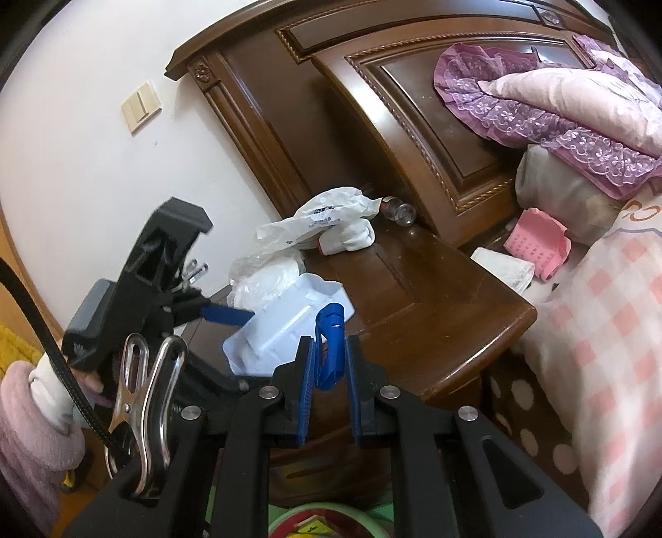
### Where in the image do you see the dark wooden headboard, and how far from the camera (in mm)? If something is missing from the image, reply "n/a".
(414, 103), 269 mm

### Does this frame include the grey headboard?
no

